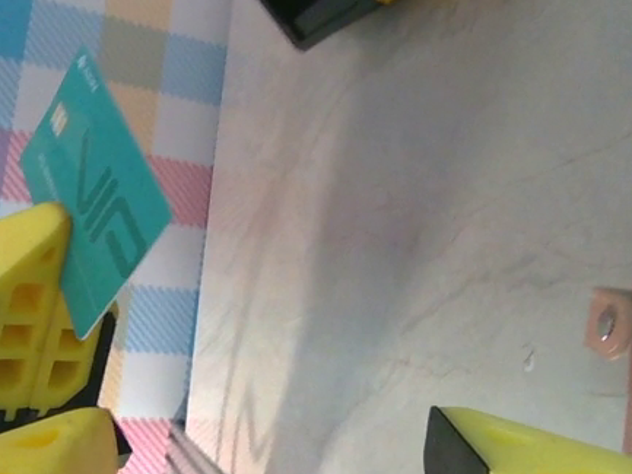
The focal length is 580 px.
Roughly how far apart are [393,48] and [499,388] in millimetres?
236

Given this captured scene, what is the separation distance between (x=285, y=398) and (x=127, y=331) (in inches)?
13.33

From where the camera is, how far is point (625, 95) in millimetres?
244

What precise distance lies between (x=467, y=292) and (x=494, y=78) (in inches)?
4.50

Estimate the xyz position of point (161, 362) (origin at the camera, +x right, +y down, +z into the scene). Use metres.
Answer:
(-0.207, 0.168, 0.756)

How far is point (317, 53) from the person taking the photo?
0.51 m

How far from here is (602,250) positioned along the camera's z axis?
24.5 centimetres

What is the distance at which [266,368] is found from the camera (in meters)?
0.52

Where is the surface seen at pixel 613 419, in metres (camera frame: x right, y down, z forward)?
(0.113, 0.070, 0.232)

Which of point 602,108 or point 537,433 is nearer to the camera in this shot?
point 537,433

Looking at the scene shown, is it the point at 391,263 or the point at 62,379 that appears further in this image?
the point at 391,263

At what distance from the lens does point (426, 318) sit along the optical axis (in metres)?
0.34

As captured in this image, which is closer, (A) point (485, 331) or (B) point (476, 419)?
(B) point (476, 419)

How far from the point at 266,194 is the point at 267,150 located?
46mm

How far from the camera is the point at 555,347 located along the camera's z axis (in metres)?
0.26

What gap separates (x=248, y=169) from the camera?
621mm

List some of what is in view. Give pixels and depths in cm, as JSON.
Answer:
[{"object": "teal card", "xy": [94, 197], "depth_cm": 16.8}]

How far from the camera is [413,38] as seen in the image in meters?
0.38
